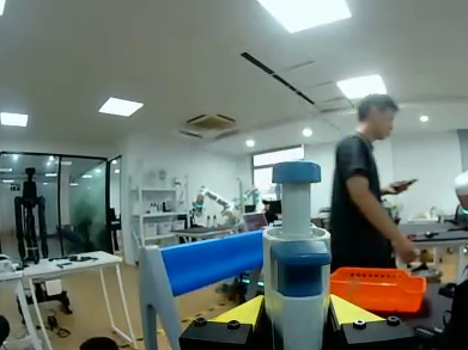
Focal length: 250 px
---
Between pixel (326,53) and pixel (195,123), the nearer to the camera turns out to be pixel (326,53).
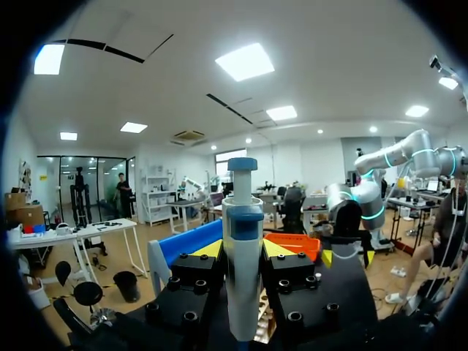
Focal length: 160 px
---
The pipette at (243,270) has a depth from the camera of 0.08 meters.
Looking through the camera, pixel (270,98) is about 2.53 meters away.
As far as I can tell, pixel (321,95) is 2.27 meters from the camera.
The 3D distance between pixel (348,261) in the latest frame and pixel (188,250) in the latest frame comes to 0.68 meters.
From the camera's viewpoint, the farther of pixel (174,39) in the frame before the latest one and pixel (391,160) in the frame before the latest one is pixel (391,160) in the frame before the latest one.
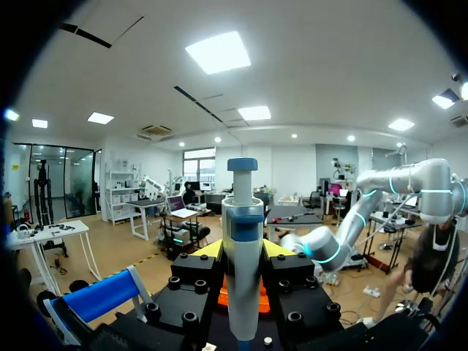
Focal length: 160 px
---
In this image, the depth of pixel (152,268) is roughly 1.68 meters.
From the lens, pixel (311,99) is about 2.27 meters away.
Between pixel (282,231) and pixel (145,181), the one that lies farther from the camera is pixel (282,231).
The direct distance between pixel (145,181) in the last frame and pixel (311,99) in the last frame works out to 3.28 meters.
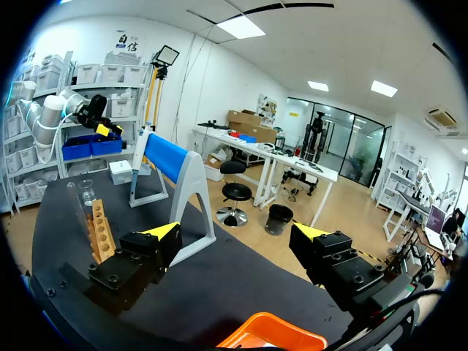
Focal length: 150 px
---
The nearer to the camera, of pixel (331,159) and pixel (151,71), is pixel (151,71).
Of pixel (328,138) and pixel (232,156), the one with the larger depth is pixel (328,138).
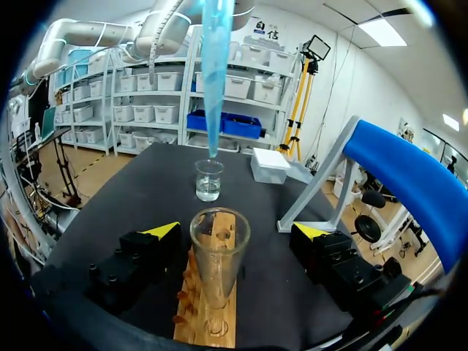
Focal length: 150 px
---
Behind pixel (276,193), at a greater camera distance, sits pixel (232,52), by 0.87 meters.
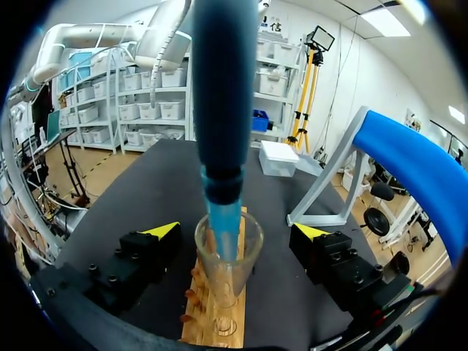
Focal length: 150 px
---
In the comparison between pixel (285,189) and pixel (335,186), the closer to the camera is pixel (285,189).
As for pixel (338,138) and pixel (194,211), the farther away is pixel (338,138).
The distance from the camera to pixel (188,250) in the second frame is 0.35 meters.
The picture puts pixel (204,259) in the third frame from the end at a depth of 0.35 meters.
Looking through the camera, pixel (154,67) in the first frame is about 2.68 meters away.
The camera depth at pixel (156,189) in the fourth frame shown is 0.61 meters.
